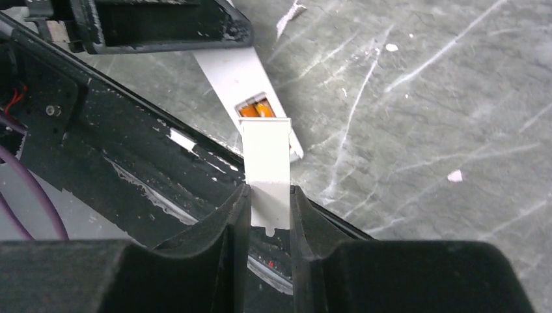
Query: How far must the fingertips go to be at the remote control at pixel (228, 70)? Tell me briefly.
Result: 8.2 cm in a straight line.
